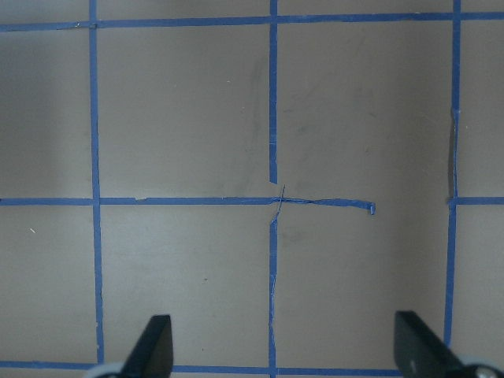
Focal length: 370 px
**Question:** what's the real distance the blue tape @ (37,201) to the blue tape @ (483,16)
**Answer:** distance from the blue tape @ (37,201) to the blue tape @ (483,16) is roughly 25.4 in

